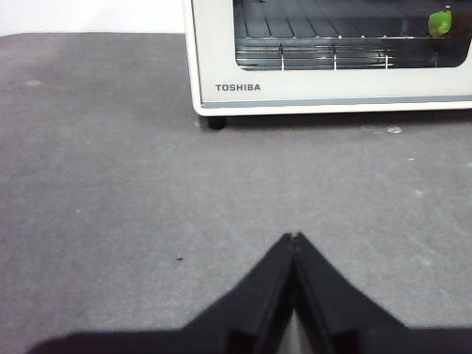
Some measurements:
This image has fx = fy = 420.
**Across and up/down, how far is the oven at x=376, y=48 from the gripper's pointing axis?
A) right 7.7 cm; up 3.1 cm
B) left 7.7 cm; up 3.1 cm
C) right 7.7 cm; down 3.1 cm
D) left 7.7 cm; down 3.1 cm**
A)

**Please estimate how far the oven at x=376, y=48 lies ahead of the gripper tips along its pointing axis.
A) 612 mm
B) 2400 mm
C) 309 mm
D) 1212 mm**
C)

